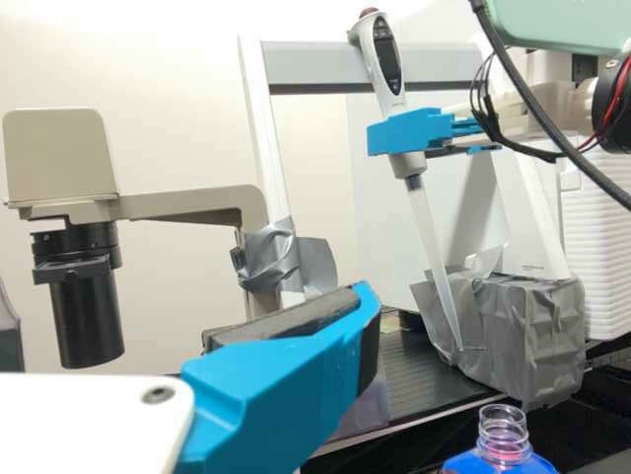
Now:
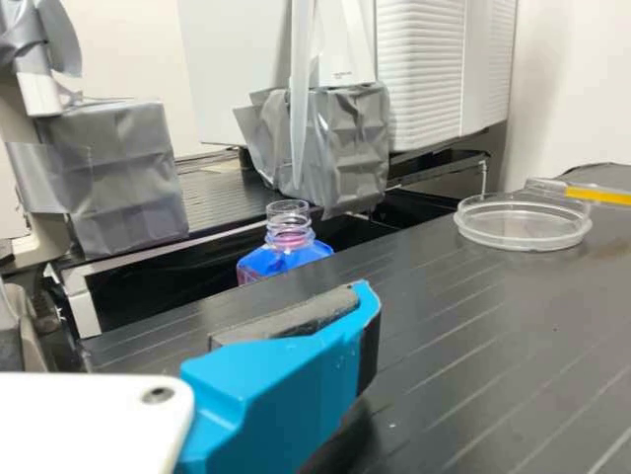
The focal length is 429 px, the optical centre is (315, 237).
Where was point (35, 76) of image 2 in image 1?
[293, 294]
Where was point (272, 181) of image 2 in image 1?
[449, 356]
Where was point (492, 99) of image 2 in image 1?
out of view
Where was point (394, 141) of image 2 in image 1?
[590, 329]
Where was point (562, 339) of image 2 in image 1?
out of view
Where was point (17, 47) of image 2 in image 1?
[284, 273]
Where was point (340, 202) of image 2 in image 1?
[538, 396]
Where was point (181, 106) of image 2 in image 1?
hidden
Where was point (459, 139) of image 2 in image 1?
out of view
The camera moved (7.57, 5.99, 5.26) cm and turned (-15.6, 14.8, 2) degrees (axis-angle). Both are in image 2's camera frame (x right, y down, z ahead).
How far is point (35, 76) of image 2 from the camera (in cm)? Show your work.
Same point in image 1: (293, 294)
Lens distortion: small
With the camera's turn undone = (293, 294) rotated by (15.6, -14.8, -2) degrees = (177, 179)
Shift in x = 177 - 35 = 142 px
Pixels from centre = 177 - 315 = -138 px
Depth = (focal length · move right - pixels from centre · move ahead) / shift = (429 · 7.57 - (-138) · 5.26) / 142 = (3247.53 - (-725.88)) / 142 = 3973.41 / 142 = 28.0 cm
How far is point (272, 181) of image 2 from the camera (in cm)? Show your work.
Same point in image 1: (449, 356)
Lens distortion: small
With the camera's turn undone = (449, 356) rotated by (15.6, -14.8, -2) degrees = (333, 231)
Shift in x = 333 - 272 = 61 px
Pixels from centre = 333 - 315 = 18 px
Depth = (focal length · move right - pixels from centre · move ahead) / shift = (429 · 7.57 - 18 · 5.26) / 61 = (3247.53 - 94.68) / 61 = 3152.85 / 61 = 51.7 cm
